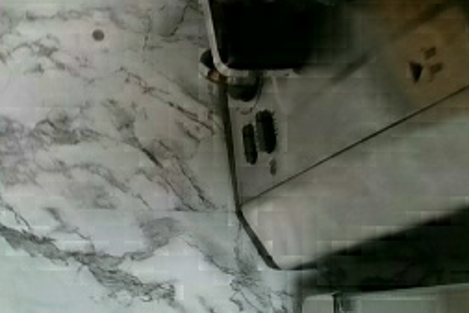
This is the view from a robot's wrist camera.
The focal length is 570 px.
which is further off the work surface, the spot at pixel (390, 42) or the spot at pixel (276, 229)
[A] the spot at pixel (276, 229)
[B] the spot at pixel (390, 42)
[B] the spot at pixel (390, 42)
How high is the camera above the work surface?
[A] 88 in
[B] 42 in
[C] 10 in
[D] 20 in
[C] 10 in
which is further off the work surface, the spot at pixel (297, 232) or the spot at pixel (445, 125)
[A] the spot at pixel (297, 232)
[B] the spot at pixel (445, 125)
[B] the spot at pixel (445, 125)
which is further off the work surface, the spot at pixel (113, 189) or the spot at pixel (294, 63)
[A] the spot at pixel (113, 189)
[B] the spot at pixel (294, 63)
[B] the spot at pixel (294, 63)
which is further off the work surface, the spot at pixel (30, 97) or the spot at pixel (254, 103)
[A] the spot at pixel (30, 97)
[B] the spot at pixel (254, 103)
[B] the spot at pixel (254, 103)
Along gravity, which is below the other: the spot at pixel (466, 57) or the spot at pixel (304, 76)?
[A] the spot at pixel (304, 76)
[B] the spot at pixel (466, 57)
[A] the spot at pixel (304, 76)
